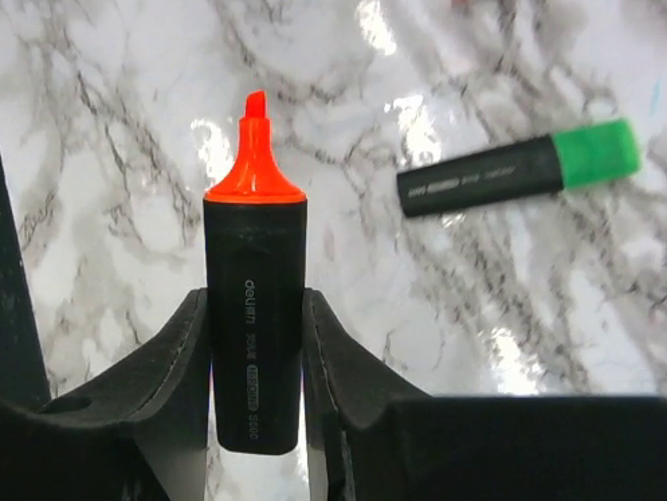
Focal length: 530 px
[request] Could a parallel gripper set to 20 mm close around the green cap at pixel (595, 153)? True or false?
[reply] False.
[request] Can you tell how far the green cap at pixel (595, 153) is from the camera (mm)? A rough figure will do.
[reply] 233
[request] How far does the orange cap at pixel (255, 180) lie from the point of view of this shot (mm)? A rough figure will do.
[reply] 129
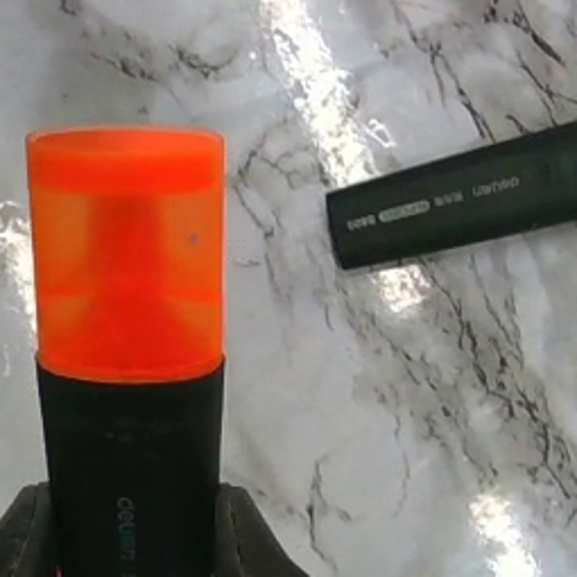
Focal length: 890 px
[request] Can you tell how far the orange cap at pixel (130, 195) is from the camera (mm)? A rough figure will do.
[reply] 111
